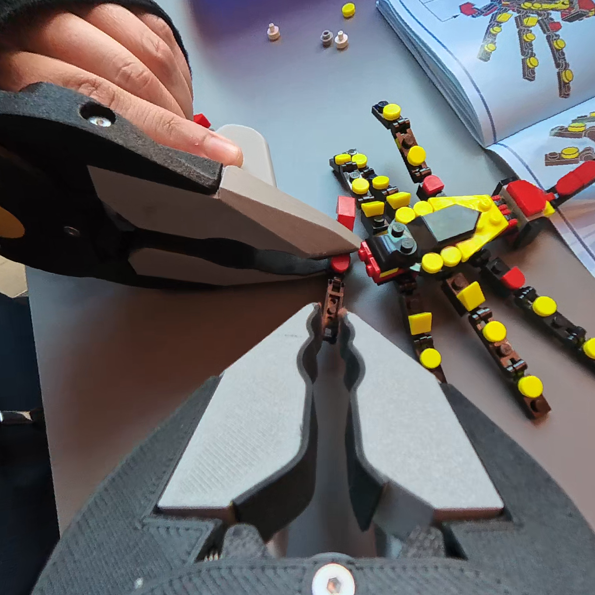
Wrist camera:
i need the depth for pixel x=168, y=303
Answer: approximately 19.8 centimetres
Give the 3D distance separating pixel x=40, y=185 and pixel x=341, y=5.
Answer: approximately 23.0 centimetres
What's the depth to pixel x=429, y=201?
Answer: approximately 15.0 centimetres
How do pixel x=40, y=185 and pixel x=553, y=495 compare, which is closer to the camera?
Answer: pixel x=553, y=495
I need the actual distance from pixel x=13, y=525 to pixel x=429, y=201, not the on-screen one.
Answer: approximately 26.7 centimetres
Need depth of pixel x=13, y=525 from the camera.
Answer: approximately 19.0 centimetres
